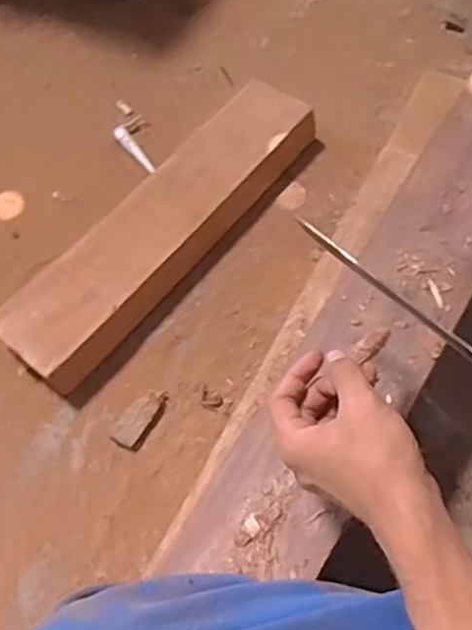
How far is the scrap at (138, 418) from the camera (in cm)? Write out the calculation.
Edges: (160, 392), (120, 447)
Physical size: about 7.6 cm
Apparent size = sqrt((160 - 120)^2 + (447 - 392)^2) = 68 px
Focal length: about 660 px
Depth = focal length * physical size / apparent size = 660 * 7.6 / 68 = 73.8 cm
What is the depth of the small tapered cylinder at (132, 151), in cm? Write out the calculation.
Edges: (115, 127), (155, 173)
Physical size: about 8.1 cm
Apparent size = sqrt((155 - 115)^2 + (173 - 127)^2) = 61 px
Depth = focal length * physical size / apparent size = 660 * 8.1 / 61 = 87.6 cm
